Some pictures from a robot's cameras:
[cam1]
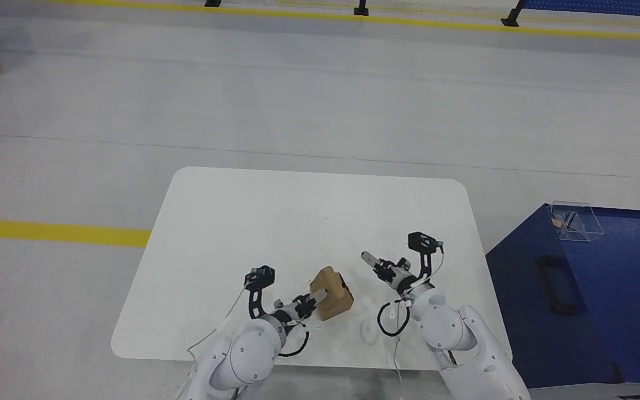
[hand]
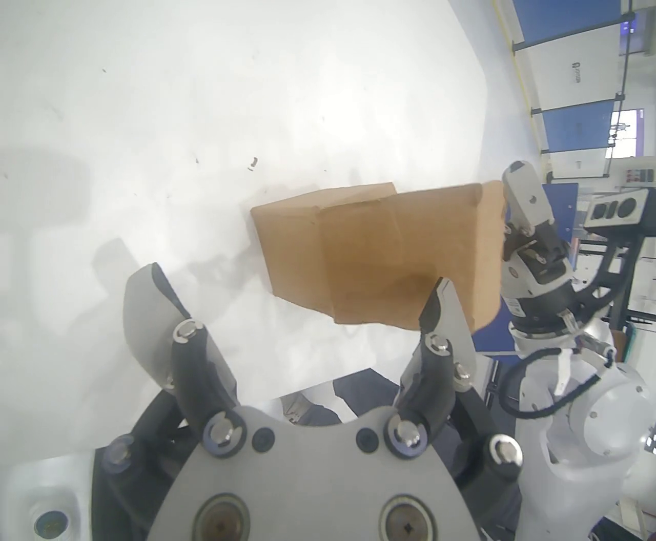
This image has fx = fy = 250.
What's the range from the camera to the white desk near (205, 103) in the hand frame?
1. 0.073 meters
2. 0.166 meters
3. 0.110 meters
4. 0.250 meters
2

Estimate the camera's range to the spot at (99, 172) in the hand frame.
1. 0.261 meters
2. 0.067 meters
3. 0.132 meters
3

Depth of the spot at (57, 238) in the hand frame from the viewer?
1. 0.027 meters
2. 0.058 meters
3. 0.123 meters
3

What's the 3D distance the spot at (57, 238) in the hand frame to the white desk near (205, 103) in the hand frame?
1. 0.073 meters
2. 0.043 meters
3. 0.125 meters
3

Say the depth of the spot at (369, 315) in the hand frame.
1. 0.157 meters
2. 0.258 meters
1

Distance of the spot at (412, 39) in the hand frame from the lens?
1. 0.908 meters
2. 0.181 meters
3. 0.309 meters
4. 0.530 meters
3

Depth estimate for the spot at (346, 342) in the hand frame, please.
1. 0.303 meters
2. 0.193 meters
1

